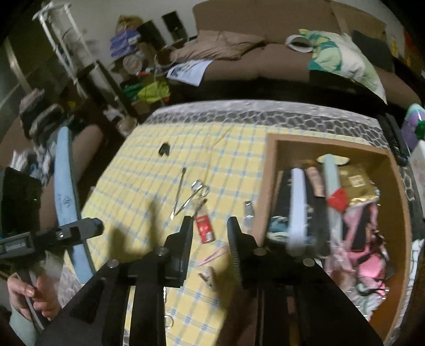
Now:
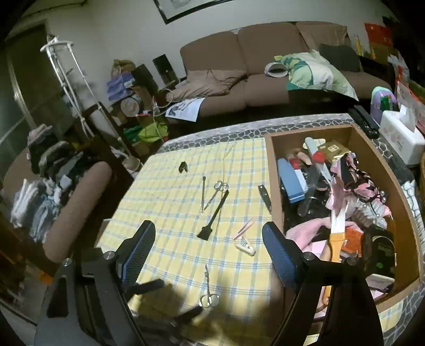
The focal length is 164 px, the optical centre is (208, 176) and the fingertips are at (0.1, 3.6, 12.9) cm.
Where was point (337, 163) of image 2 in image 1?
[356, 212]
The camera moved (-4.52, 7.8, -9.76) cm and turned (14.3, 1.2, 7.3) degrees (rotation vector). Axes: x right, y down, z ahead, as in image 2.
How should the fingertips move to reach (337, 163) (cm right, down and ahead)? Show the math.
Same point in image 1: (356, 212)
Lens distortion: too large to triangulate
Depth by eye ≈ 22.6 cm
Right of the camera ≈ 23.1 cm
Down from the camera ≈ -2.3 cm
Offset = (right, down, depth) - fingertips = (23.1, -2.3, 22.6) - (0.1, 3.6, 12.9) = (23.0, -5.9, 9.7) cm
Between the fingers? no
